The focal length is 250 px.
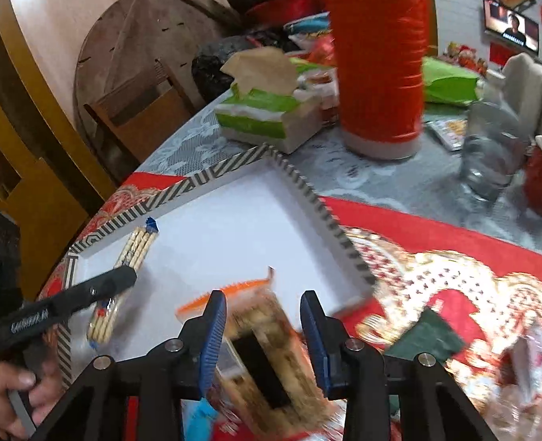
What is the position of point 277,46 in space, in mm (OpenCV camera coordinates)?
(41, -853, 986)

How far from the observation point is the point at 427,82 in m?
0.350

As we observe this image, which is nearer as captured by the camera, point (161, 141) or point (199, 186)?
point (199, 186)

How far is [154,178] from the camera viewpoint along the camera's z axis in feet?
1.320

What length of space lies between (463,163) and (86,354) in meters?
0.511

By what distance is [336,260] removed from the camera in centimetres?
21.6

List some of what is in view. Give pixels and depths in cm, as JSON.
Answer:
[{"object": "orange-edged pack", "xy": [269, 360], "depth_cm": 12.5}]

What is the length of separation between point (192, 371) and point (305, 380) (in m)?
0.084

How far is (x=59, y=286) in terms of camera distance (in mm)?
286

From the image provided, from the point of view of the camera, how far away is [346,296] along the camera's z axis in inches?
7.61

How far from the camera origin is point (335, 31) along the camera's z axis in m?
0.232

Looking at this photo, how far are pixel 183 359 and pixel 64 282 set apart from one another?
307 millimetres

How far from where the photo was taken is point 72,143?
600 mm

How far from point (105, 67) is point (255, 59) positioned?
0.791 meters

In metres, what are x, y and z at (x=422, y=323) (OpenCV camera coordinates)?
(0.124, 0.080, 0.158)

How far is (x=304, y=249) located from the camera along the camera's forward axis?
0.234 meters

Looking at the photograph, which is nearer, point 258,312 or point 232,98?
point 258,312

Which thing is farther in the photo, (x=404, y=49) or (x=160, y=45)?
(x=160, y=45)
